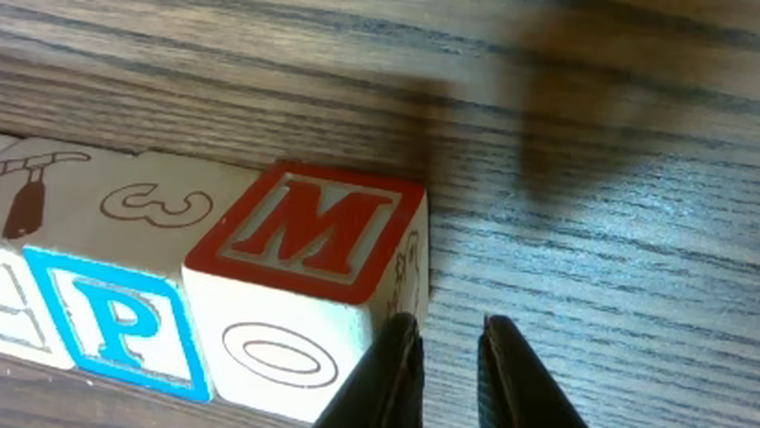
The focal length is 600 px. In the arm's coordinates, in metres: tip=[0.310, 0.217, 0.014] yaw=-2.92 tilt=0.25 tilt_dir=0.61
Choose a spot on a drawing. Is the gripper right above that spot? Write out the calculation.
Drawing: pixel (128, 204)
Where the gripper would land: (473, 258)
Error right in the picture ≈ -0.060 m
Error up in the picture ≈ 0.011 m
Picture right, in the arm's axes = (cos(yaw), sin(yaw)) = (cos(-2.92), sin(-2.92)) = (-0.976, -0.220)
Picture up, in the arm's axes = (-sin(yaw), cos(yaw)) = (0.220, -0.976)
Move = error right × picture right + error up × picture up = -0.060 × (-0.976, -0.220) + 0.011 × (0.220, -0.976) = (0.061, 0.002) m
Target = tip + move = (0.310, 0.217) + (0.061, 0.002) = (0.371, 0.219) m
Distance to move = √(0.061² + 0.002²) = 0.061 m
Lined up (within 0.02 m)? 0.061 ≥ 0.02, so no
